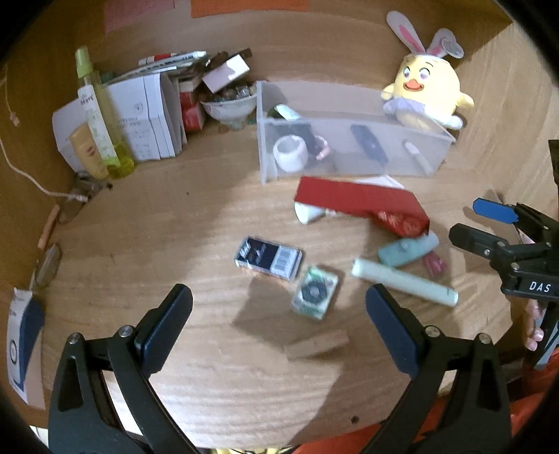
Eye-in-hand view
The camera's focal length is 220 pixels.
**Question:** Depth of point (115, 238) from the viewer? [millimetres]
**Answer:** Roughly 191 mm from the viewpoint.

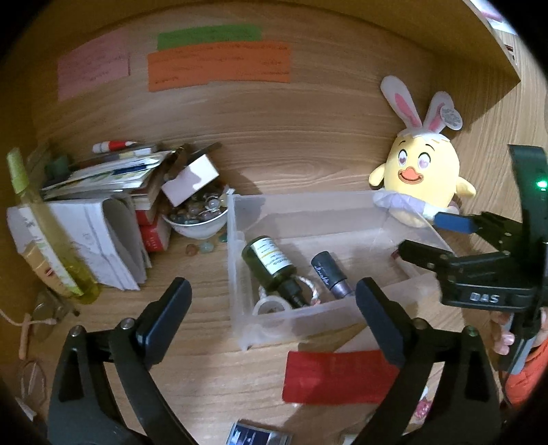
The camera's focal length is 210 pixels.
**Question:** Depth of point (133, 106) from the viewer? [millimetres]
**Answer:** Roughly 222 mm from the viewpoint.

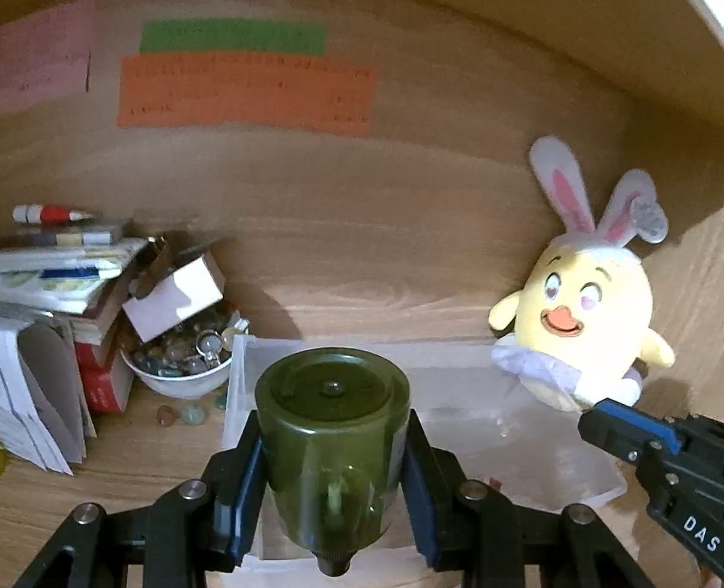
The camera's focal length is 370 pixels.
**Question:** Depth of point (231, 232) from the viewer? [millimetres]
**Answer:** Roughly 303 mm from the viewpoint.

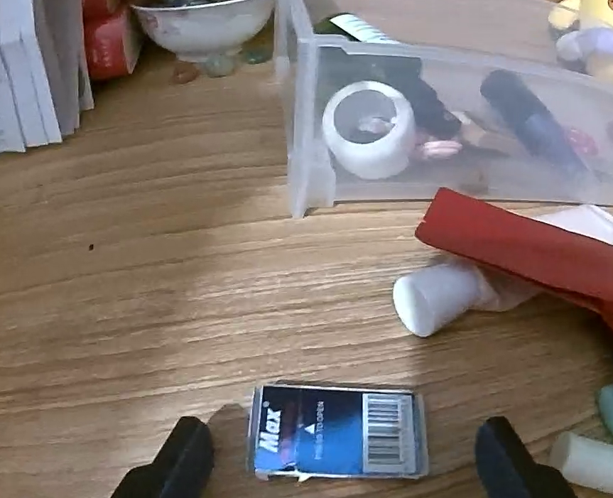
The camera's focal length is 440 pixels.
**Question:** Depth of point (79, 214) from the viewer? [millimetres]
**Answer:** Roughly 184 mm from the viewpoint.

